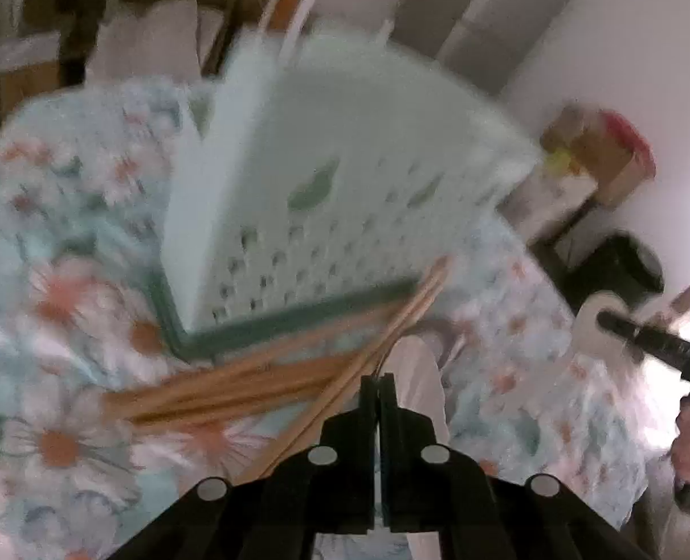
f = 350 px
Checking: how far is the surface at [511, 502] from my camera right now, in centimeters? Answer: 5.9 cm
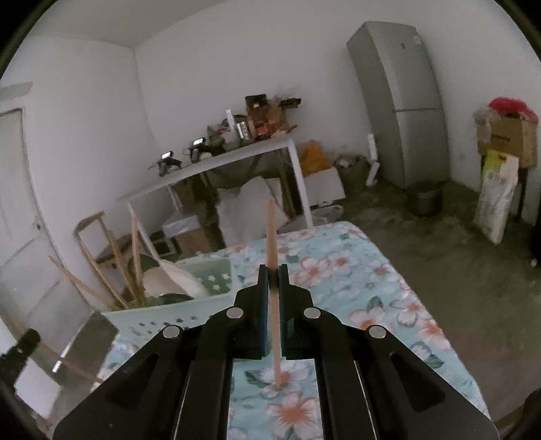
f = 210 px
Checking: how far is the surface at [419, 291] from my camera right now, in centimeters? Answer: 75.3 cm
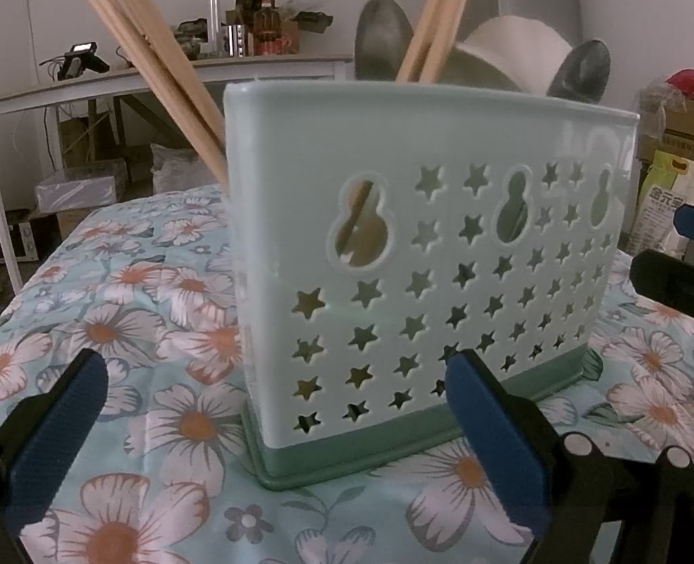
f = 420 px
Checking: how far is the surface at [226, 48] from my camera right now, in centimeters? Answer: 129.8 cm
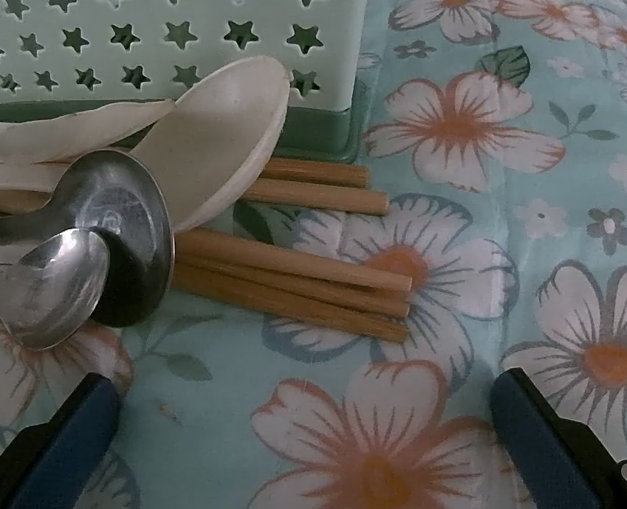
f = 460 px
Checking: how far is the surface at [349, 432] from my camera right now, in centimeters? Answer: 9.6 cm
